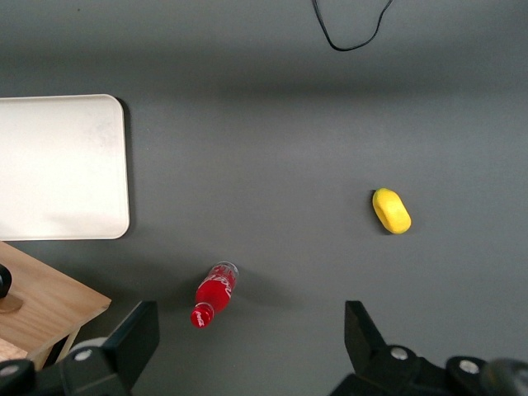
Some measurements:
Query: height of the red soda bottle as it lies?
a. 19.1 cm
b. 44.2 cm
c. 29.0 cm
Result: a
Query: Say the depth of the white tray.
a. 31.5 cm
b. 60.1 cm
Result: b
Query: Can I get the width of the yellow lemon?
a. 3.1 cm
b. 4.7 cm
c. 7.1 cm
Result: b
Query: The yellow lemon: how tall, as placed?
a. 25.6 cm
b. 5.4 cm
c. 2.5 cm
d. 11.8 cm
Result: b
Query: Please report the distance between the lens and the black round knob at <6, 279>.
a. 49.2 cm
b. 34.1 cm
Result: b
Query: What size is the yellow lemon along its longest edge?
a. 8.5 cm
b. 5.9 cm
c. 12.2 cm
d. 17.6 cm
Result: a
